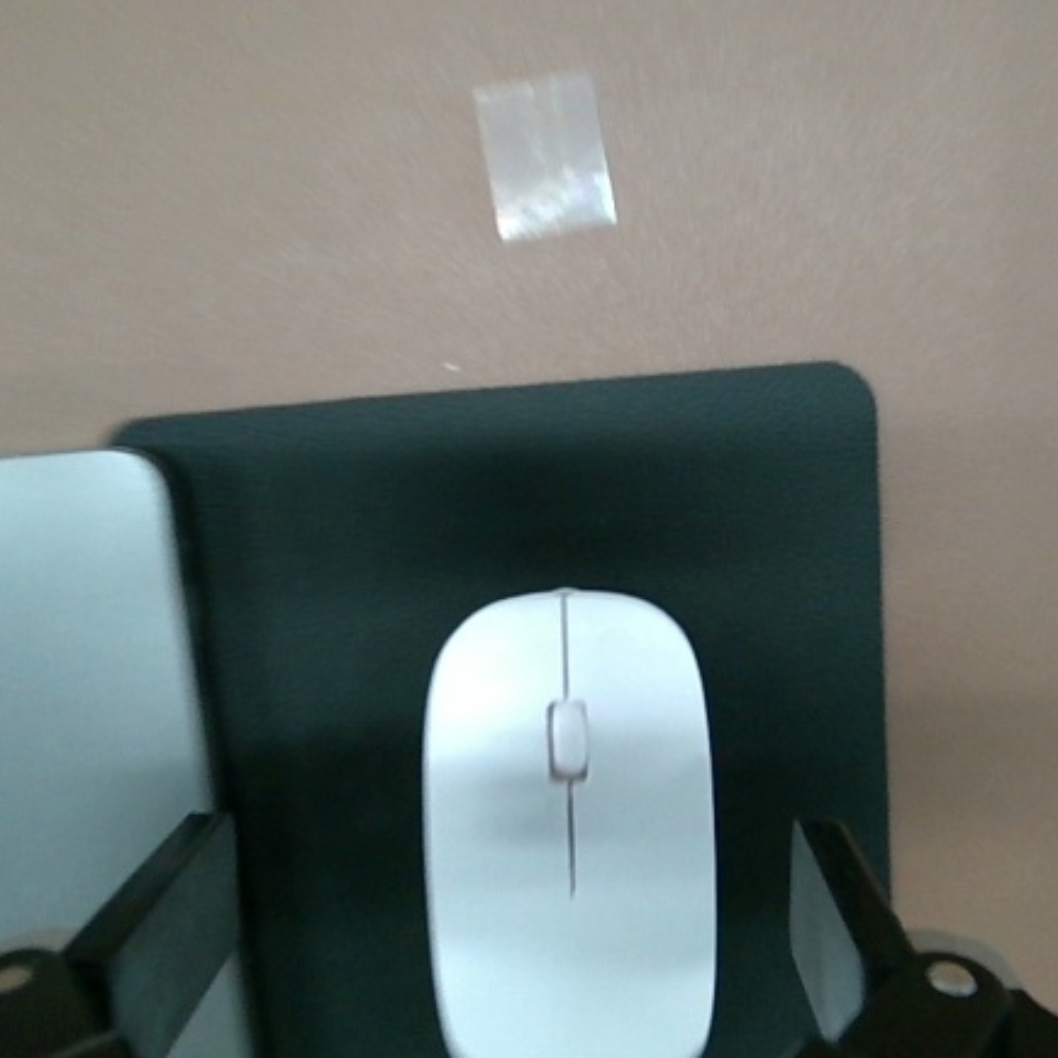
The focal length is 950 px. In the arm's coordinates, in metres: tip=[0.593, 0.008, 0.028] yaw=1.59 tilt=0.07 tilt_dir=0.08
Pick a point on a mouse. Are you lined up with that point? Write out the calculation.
Mouse: pixel (564, 727)
Going straight down, the gripper lands at: (524, 767)
Offset right in the image: about 0.008 m
Offset up in the image: about 0.009 m
Image right, in the arm's axes = (cos(yaw), sin(yaw)) = (cos(1.59), sin(1.59)) = (-0.019, 1.000)
Image up, in the arm's axes = (-sin(yaw), cos(yaw)) = (-1.000, -0.019)
Move = offset right * image right + offset up * image up = 0.008 * (-0.019, 1.000) + 0.009 * (-1.000, -0.019) = (-0.009, 0.008) m
Target = tip + move = (0.593, 0.008) + (-0.009, 0.008) = (0.584, 0.016) m
Length of the move = sqrt((-0.009)^2 + 0.008^2) = 0.012 m
Lined up (within 0.02 m)? 0.012 < 0.02, so yes
